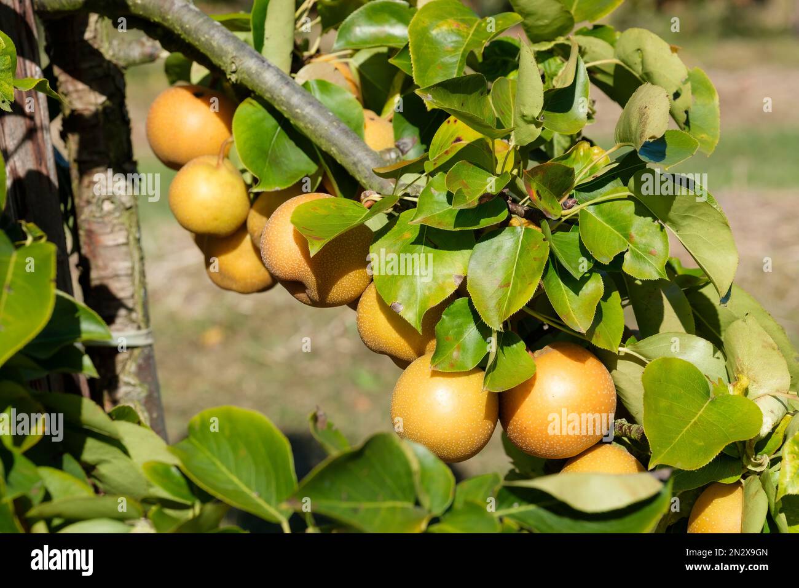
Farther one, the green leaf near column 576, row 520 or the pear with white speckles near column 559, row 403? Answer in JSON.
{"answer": "pear with white speckles"}
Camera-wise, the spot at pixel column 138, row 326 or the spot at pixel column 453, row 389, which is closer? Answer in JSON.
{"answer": "spot at pixel column 453, row 389"}
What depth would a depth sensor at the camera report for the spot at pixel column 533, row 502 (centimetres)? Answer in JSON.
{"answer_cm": 60.8}
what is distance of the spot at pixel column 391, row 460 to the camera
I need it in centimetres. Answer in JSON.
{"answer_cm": 58.3}
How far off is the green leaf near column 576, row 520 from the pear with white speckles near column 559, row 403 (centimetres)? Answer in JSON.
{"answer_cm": 11.3}
